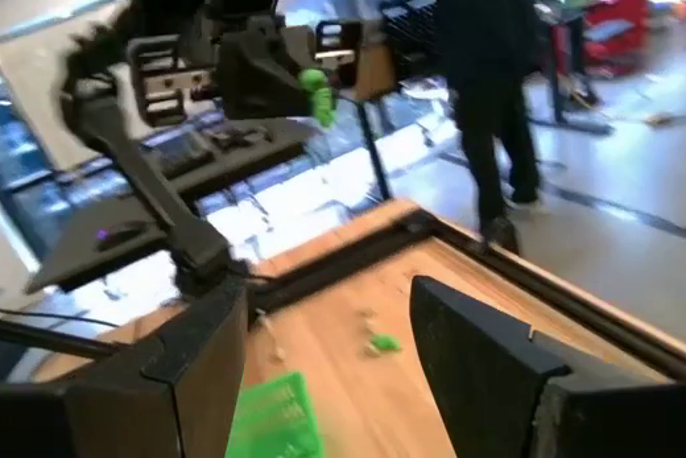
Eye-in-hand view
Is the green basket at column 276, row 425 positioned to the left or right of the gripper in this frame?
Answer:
Left, no doubt.
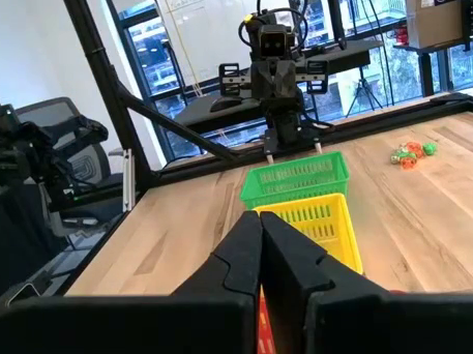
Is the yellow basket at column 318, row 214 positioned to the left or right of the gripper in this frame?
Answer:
Right, no doubt.
